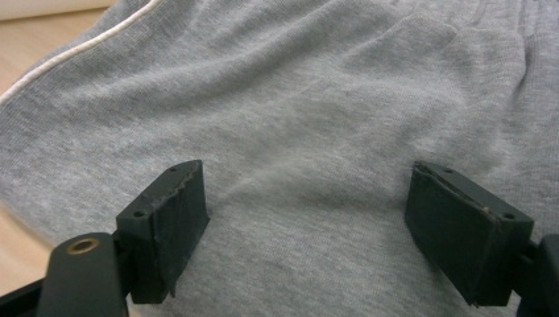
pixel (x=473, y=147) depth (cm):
11
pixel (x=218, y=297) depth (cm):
9
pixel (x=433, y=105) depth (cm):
13
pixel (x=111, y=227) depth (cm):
9
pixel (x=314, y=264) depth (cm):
9
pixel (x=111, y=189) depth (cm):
10
